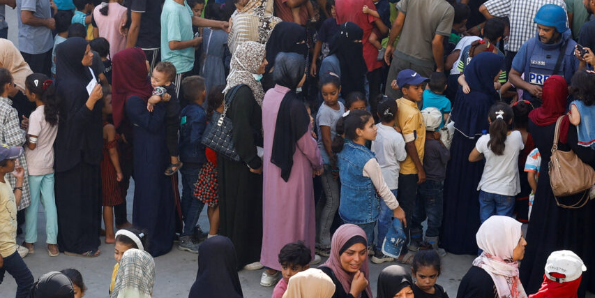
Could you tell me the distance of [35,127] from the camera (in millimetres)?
14843

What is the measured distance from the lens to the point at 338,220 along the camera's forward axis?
1592 cm

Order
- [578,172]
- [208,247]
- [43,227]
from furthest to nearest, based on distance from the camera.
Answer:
1. [43,227]
2. [578,172]
3. [208,247]

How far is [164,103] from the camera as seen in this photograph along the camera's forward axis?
15.0m

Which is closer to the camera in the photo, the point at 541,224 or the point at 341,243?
the point at 341,243

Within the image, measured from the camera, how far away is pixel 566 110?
46.4 ft

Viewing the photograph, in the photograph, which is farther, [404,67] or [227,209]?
[404,67]

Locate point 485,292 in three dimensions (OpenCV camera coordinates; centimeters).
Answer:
(103, 79, 1074)

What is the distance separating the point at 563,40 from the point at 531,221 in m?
2.32

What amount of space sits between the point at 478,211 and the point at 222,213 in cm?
203

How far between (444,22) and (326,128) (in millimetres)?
2769

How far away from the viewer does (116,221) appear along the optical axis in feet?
53.5

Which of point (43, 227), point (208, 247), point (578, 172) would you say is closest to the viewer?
point (208, 247)

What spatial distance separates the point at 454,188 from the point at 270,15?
2.98 m

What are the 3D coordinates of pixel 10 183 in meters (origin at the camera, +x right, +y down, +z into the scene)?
(-2.18, 0.26, 14.80)

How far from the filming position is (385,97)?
595 inches

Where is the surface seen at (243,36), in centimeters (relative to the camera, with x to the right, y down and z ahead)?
(-48, -99, 1726)

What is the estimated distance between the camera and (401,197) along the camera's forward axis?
15267 millimetres

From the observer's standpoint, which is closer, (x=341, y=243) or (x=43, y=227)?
(x=341, y=243)

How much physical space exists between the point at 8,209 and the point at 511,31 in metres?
5.78

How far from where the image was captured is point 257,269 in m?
15.3

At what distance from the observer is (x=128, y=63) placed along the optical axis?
1498cm

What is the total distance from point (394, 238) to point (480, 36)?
3.67m
